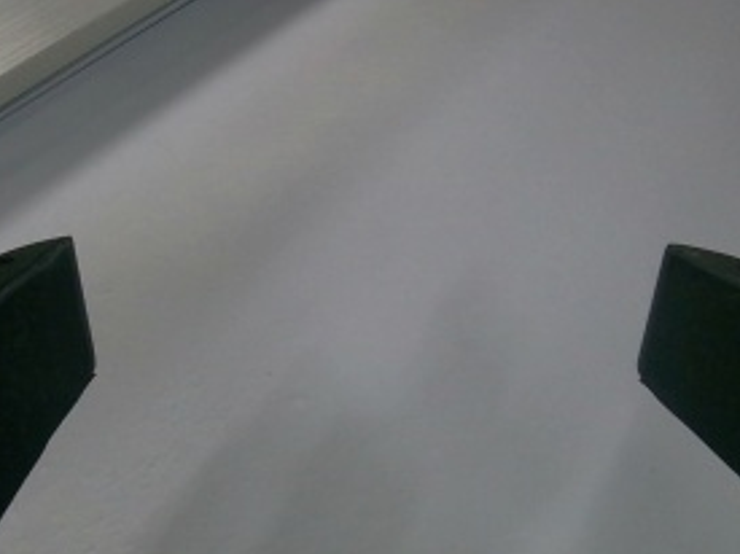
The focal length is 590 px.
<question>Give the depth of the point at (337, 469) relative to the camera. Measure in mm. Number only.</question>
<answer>135</answer>
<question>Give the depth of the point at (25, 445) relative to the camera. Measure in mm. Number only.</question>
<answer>73</answer>
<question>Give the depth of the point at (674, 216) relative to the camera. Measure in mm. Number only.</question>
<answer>184</answer>
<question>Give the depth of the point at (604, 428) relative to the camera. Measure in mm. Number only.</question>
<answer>144</answer>
